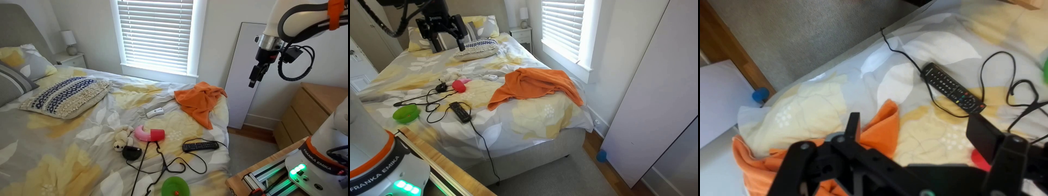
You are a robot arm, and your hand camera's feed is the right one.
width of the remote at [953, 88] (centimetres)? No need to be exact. 5
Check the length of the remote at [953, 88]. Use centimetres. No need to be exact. 21
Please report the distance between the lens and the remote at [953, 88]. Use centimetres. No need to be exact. 55
